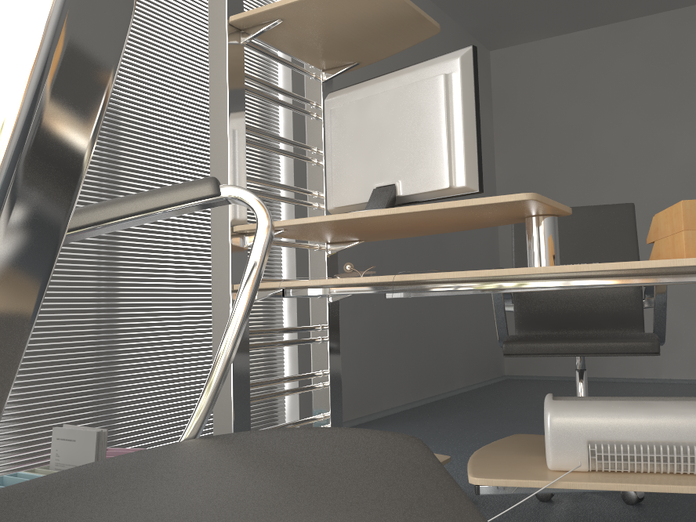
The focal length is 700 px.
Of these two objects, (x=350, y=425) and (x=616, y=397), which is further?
(x=350, y=425)

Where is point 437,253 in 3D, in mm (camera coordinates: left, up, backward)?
(-661, 55, -5105)

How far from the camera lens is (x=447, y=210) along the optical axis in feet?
5.20

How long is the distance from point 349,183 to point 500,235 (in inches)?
177

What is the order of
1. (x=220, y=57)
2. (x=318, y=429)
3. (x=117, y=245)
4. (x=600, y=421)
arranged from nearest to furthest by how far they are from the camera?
(x=318, y=429) → (x=600, y=421) → (x=220, y=57) → (x=117, y=245)

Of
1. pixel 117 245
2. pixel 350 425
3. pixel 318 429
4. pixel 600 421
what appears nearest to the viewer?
pixel 318 429

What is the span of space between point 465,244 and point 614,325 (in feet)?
9.63

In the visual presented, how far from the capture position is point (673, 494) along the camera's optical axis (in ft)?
7.66

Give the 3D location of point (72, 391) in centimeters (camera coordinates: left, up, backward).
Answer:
(99, -47, -252)

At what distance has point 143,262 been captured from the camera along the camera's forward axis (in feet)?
9.30

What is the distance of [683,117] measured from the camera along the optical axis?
547cm

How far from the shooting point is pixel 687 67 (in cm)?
548

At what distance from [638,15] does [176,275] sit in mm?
4592

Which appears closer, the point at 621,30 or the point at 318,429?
the point at 318,429

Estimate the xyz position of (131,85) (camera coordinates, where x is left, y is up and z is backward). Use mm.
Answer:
(881, 712, -2835)

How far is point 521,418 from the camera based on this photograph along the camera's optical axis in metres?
3.97

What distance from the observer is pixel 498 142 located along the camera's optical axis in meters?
6.29

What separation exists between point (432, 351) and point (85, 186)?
2.94m

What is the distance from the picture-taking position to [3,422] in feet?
7.53

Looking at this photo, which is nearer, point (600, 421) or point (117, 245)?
point (600, 421)

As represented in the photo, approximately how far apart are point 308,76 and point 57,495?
1992 mm

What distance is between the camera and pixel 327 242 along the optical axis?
89.2 inches

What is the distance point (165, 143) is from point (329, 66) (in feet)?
3.28
